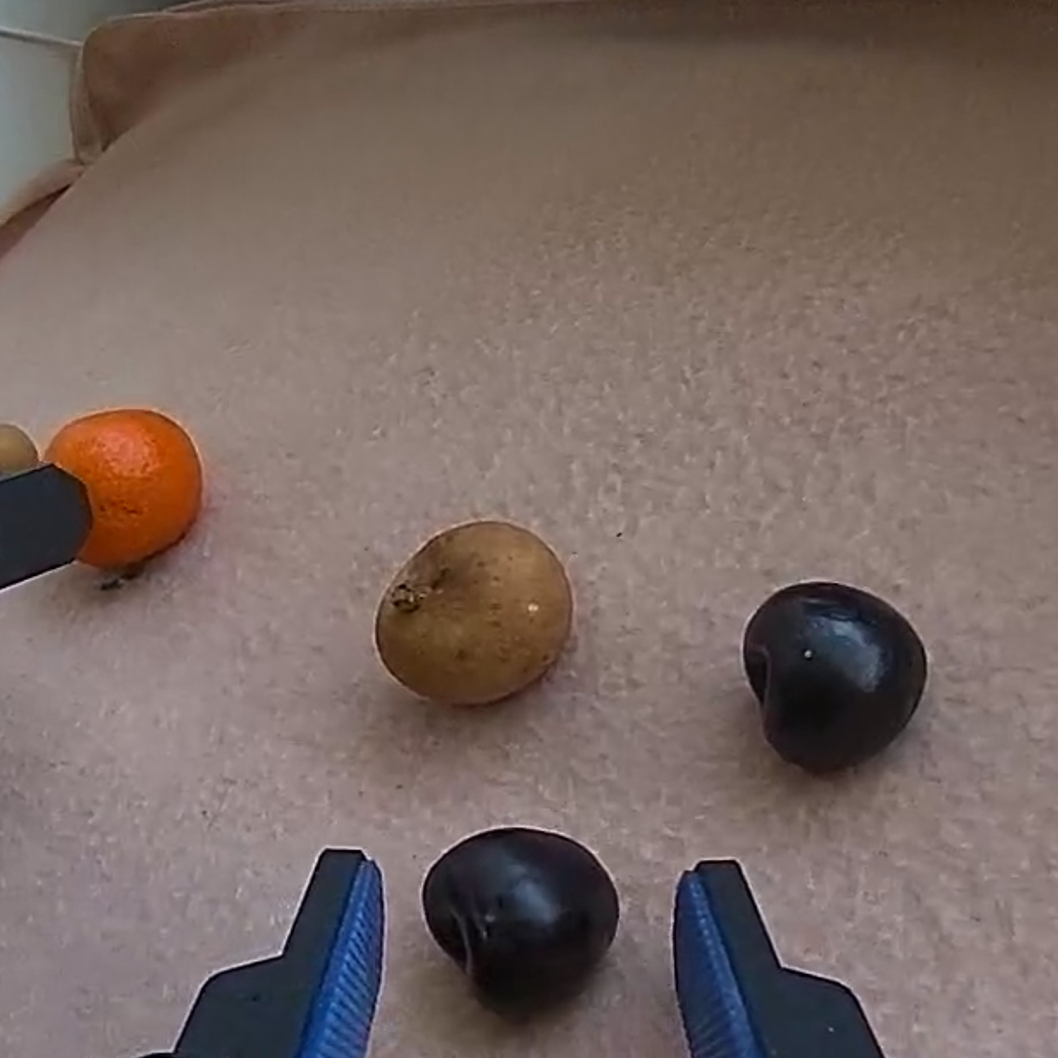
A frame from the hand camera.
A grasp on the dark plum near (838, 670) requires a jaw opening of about two centimetres.
